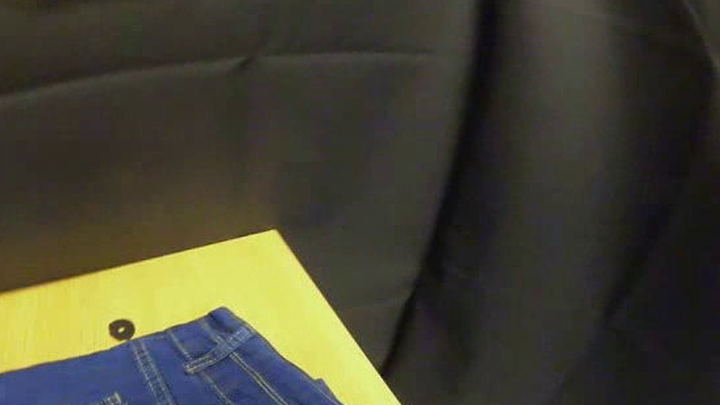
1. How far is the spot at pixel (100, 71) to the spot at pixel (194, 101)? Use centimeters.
8.5 cm.
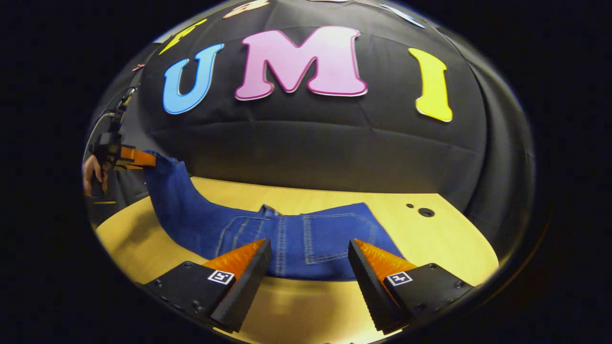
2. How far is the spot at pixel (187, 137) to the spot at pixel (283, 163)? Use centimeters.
44.8 cm.
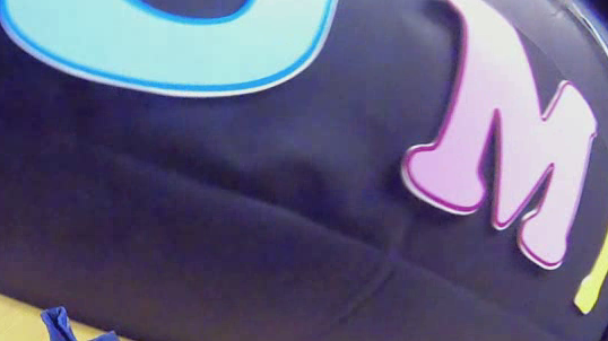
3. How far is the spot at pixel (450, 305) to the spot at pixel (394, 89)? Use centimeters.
29.3 cm.
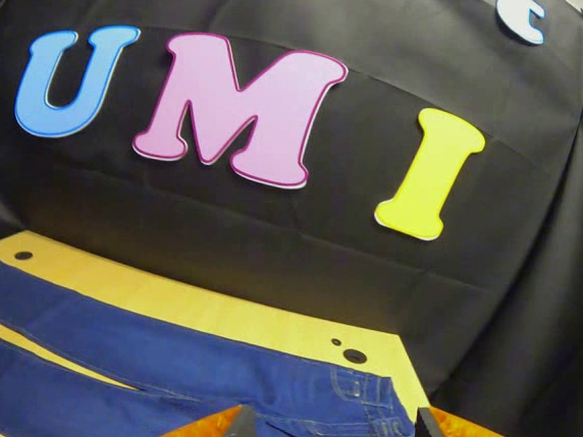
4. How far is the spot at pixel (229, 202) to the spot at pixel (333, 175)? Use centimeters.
20.9 cm.
